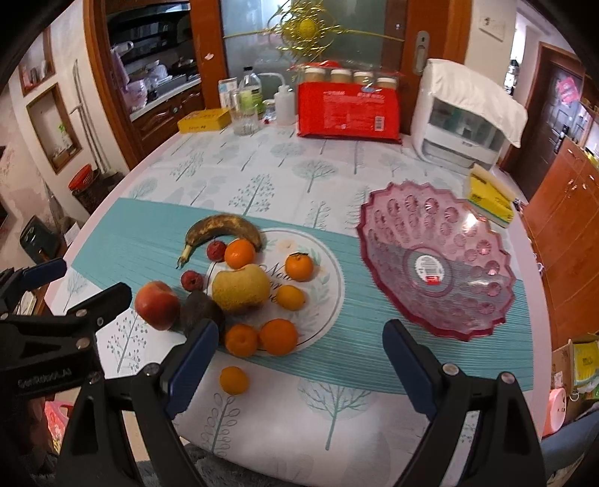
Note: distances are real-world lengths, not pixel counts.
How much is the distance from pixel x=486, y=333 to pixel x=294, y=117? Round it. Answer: about 72 cm
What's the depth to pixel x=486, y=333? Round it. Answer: about 20 cm
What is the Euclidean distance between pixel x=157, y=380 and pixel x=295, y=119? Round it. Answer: about 75 cm
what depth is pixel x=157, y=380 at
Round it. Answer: about 7 cm
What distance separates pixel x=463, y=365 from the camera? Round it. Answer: about 24 cm
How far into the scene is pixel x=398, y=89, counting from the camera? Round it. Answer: about 51 cm
